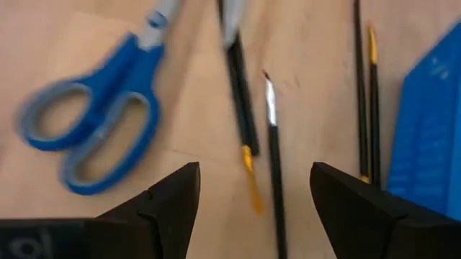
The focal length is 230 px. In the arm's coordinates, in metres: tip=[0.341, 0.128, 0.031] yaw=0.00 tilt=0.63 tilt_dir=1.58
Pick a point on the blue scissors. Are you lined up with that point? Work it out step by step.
Blue scissors: at (94, 126)
Where the gripper would land if lowered straight down: (249, 175)
Offset right in the image ≈ -0.090 m
Offset up in the image ≈ 0.027 m
Image right, in the arm's axes = (cos(yaw), sin(yaw)) = (cos(0.00), sin(0.00)) = (1.000, 0.000)
Image up, in the arm's axes = (-sin(yaw), cos(yaw)) = (0.000, 1.000)
Move = offset right * image right + offset up * image up = -0.090 * (1.000, 0.000) + 0.027 * (0.000, 1.000) = (-0.090, 0.027) m
New position = tip + move = (0.341, 0.128) + (-0.090, 0.027) = (0.251, 0.155) m
Distance to move = sqrt((-0.090)^2 + 0.027^2) = 0.094 m
Lined up (within 0.02 m)? 0.094 >= 0.02, so no
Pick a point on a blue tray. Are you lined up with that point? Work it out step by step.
Blue tray: at (432, 123)
Where the gripper would land if lowered straight down: (249, 175)
Offset right in the image ≈ 0.084 m
Offset up in the image ≈ 0.022 m
Image right, in the arm's axes = (cos(yaw), sin(yaw)) = (cos(0.00), sin(0.00)) = (1.000, 0.000)
Image up, in the arm's axes = (-sin(yaw), cos(yaw)) = (0.000, 1.000)
Move = offset right * image right + offset up * image up = 0.084 * (1.000, 0.000) + 0.022 * (0.000, 1.000) = (0.084, 0.022) m
New position = tip + move = (0.341, 0.128) + (0.084, 0.022) = (0.425, 0.150) m
Distance to move = sqrt(0.084^2 + 0.022^2) = 0.087 m
Lined up (within 0.02 m)? 0.087 >= 0.02, so no
